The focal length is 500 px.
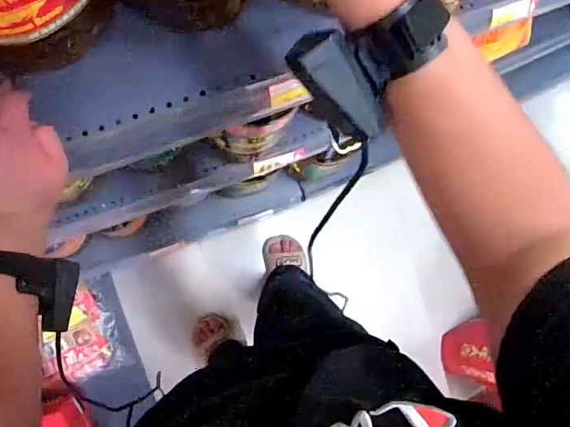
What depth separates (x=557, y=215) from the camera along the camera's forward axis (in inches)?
10.70

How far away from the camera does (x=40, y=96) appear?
0.417 meters

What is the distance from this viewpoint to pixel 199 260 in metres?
1.343

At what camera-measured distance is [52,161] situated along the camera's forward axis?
385 mm

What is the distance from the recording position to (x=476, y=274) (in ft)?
1.008

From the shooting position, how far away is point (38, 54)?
0.412 metres
